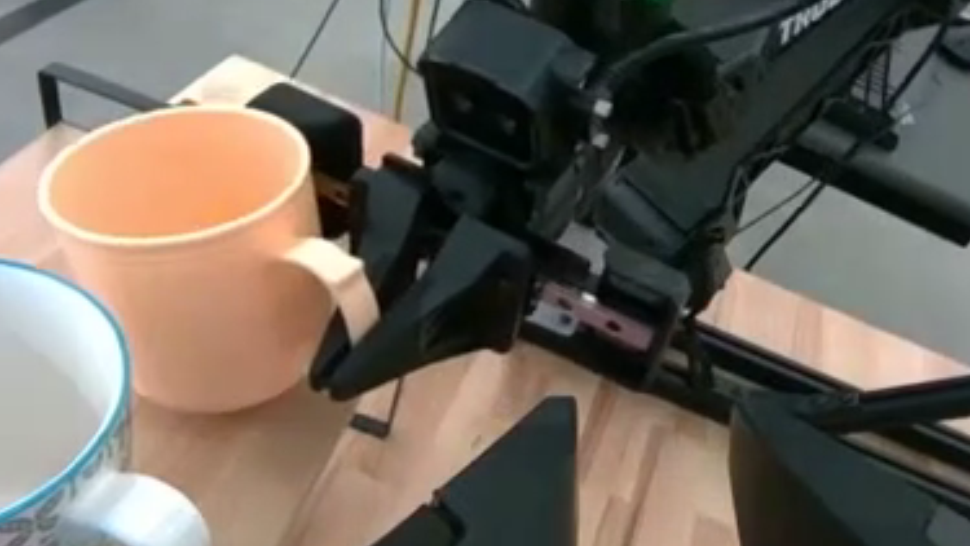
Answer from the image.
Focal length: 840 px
<question>To push the orange mug aside, should the gripper travel along the right or left part of the frame?</question>
<answer>Left.</answer>
<question>In a horizontally flipped print of this photo, which half, right or left, should you tell a friend to check for the orange mug?</question>
<answer>Right.</answer>
